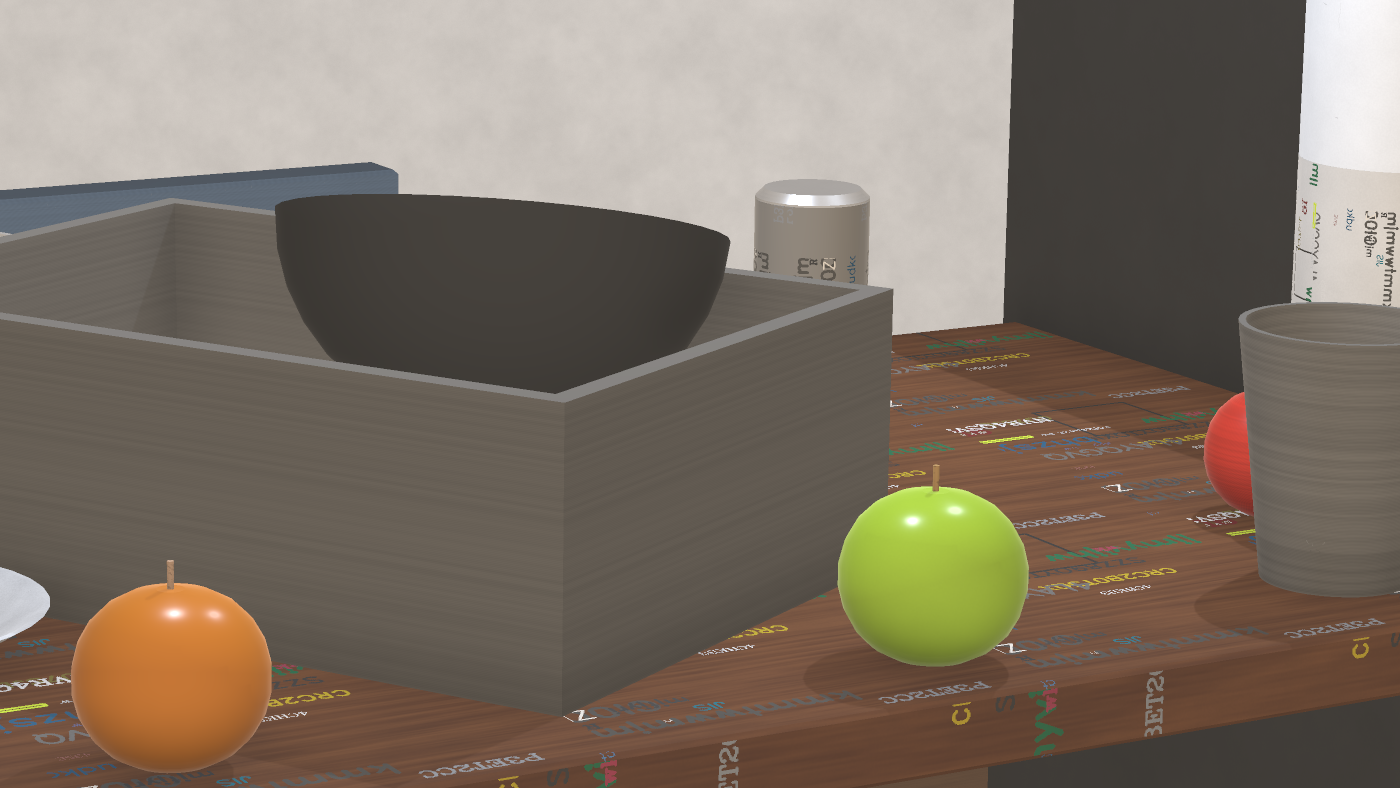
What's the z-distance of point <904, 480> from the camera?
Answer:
1.85 m
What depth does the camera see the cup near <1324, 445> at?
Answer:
1.65 m
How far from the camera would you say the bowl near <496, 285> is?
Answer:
1.57 m
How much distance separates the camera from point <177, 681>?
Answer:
1.38 m
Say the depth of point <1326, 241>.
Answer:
1.80 m
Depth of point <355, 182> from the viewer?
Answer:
3.57 m
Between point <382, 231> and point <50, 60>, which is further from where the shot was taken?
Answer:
point <50, 60>
